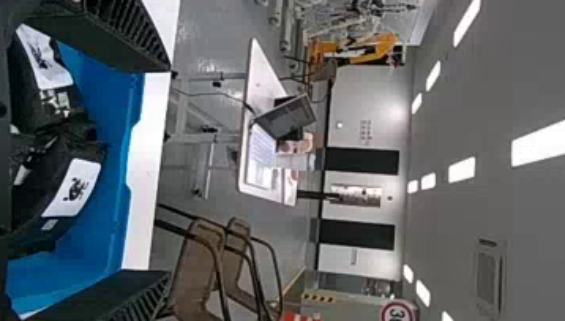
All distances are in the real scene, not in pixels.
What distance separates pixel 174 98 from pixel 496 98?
388.1 centimetres

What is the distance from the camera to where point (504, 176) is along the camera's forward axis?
373.9 centimetres

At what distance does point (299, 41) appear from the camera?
5.565 metres

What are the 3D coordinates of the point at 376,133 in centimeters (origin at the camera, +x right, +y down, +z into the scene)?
(245.4, -69.6, 886.3)

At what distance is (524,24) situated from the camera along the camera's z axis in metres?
3.527

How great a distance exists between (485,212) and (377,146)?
4.815 metres

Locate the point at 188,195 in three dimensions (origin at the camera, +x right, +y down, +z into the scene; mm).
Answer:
(-642, 240, 2377)

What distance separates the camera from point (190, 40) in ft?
7.640

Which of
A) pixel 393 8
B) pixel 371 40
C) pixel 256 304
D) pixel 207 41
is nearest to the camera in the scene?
pixel 256 304

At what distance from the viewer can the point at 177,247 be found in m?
2.242

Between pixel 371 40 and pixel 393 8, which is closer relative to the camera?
pixel 393 8

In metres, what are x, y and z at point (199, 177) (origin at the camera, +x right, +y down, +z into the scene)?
(-0.602, 0.129, 2.530)

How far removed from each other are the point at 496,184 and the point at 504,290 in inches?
47.34

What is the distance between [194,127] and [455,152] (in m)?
4.757

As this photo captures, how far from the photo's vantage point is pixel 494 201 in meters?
3.941

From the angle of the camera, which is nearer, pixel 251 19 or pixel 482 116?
pixel 251 19

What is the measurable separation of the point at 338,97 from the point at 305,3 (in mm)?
4180

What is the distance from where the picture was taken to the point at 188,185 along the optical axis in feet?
7.777

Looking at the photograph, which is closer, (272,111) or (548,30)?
(272,111)

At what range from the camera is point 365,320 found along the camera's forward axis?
7.639 metres

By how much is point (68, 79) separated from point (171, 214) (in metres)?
1.905

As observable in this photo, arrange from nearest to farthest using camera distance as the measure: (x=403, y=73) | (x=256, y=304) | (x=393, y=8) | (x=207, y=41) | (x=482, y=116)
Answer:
(x=256, y=304) → (x=207, y=41) → (x=393, y=8) → (x=482, y=116) → (x=403, y=73)

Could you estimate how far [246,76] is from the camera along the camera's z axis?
51.26 inches
